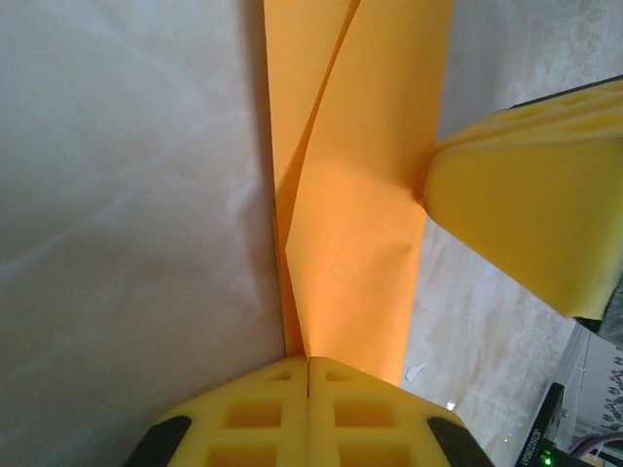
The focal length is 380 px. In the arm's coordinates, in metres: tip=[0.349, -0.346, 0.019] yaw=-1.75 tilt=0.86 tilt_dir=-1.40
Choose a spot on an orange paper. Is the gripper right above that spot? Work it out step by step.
Orange paper: at (355, 67)
Going straight down, the gripper lands at: (298, 371)
Gap right in the image ≈ 0.013 m
Gap up in the image ≈ 0.073 m
Image right, in the arm's axes = (cos(yaw), sin(yaw)) = (cos(-1.75), sin(-1.75)) = (-0.178, -0.984)
Image up, in the arm's axes = (-sin(yaw), cos(yaw)) = (0.984, -0.178)
Move = gap right * image right + gap up * image up = 0.013 * (-0.178, -0.984) + 0.073 * (0.984, -0.178) = (0.070, -0.026) m
Target = tip + move = (0.349, -0.346) + (0.070, -0.026) = (0.419, -0.372) m
Length of the move = sqrt(0.070^2 + (-0.026)^2) = 0.075 m
Lined up (within 0.02 m)? 0.075 >= 0.02, so no
